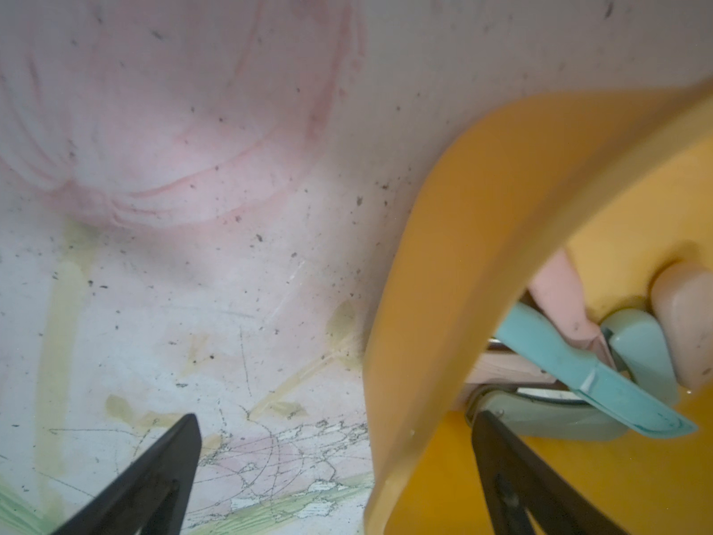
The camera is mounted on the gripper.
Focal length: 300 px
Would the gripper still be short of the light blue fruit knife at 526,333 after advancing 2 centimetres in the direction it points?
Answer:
Yes
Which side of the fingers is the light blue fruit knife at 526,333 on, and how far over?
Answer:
About 3.1 inches right.
